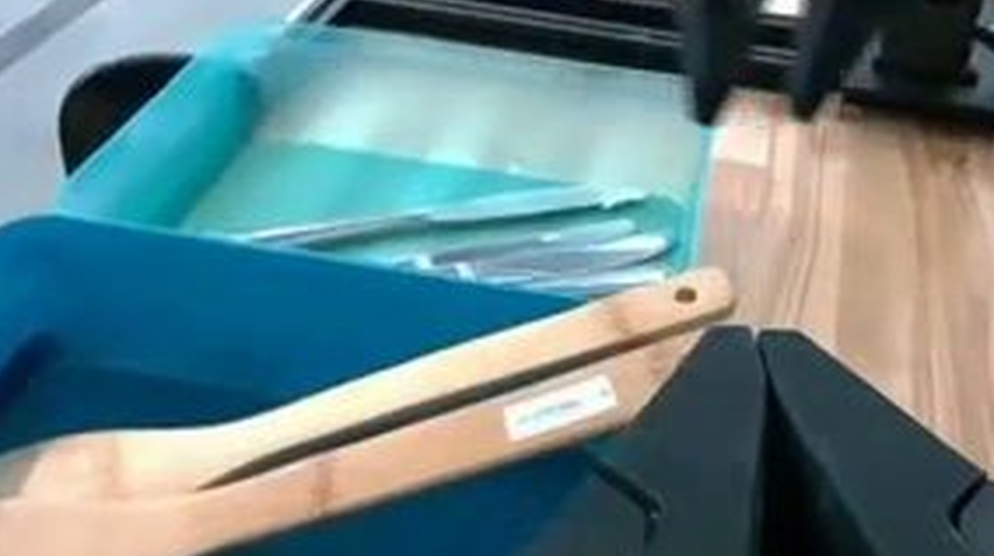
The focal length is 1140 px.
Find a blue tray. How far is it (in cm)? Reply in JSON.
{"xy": [313, 124], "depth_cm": 62.5}
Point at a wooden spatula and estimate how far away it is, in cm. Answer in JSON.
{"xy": [159, 459], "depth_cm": 37.9}
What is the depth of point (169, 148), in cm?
53.5
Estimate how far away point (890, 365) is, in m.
0.516
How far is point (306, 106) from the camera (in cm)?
62.1
